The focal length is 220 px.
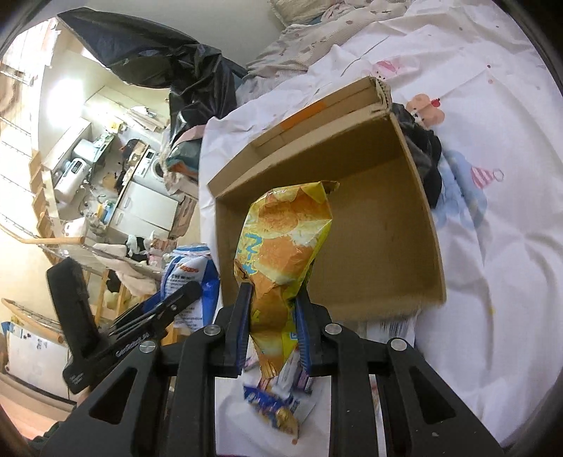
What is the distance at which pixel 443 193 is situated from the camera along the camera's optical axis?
22.0 centimetres

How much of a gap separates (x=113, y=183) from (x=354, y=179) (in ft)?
10.627

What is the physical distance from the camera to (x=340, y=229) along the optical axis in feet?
0.968

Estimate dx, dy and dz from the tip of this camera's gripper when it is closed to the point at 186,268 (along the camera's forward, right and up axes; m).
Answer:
(0.066, -0.084, 0.003)

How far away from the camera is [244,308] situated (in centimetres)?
9.3

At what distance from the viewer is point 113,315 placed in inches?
55.92

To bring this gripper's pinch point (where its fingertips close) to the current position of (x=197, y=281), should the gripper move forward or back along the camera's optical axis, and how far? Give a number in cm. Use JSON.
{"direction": "forward", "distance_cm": 7.0}

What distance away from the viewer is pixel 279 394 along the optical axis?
245 mm

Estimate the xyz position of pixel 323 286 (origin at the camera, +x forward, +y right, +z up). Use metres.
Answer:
(0.295, 0.071, -0.075)

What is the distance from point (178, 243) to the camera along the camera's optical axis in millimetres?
2266

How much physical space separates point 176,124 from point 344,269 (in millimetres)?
819

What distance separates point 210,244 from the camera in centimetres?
52.5

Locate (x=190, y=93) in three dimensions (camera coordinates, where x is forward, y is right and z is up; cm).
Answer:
(71.2, -34.0, 57.9)

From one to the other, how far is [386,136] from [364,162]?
0.192 ft

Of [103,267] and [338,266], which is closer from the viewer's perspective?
[338,266]

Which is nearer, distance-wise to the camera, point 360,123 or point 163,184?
point 360,123

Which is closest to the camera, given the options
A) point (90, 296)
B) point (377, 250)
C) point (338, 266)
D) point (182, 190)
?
point (377, 250)

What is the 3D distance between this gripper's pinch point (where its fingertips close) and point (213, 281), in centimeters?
10.0

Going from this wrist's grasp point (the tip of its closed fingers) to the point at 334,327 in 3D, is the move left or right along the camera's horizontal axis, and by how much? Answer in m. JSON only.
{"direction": "right", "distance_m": 0.023}

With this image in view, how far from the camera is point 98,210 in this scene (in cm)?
197.8

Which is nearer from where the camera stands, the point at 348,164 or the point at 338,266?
the point at 348,164

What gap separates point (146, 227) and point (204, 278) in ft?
8.328

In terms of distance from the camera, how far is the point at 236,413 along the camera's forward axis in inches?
10.81

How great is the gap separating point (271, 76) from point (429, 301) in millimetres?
981

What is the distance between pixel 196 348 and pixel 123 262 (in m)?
1.532

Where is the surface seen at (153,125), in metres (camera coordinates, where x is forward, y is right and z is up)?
(2.519, -1.739, 1.580)

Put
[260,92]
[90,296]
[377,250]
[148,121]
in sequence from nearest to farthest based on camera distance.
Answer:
[377,250], [260,92], [90,296], [148,121]
